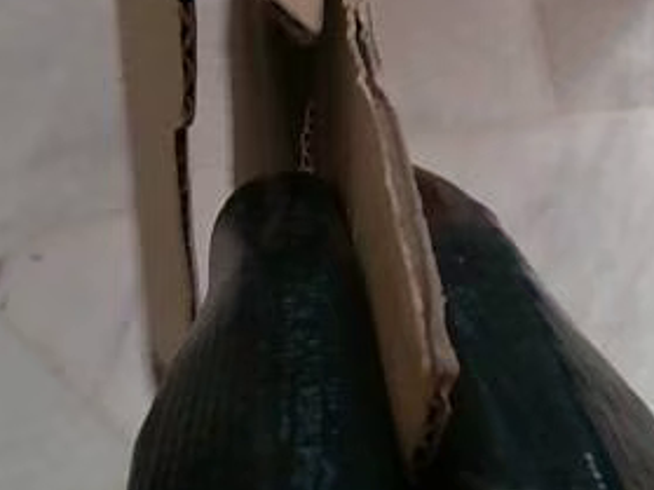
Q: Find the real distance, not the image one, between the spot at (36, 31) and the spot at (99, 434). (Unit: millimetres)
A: 368 millimetres
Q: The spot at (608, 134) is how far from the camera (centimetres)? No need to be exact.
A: 77 centimetres
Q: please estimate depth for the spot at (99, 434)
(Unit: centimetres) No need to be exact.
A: 74 centimetres
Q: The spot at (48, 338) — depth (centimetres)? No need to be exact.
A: 76 centimetres
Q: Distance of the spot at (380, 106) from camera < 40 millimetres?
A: nope
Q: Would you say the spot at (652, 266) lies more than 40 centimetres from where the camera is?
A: yep
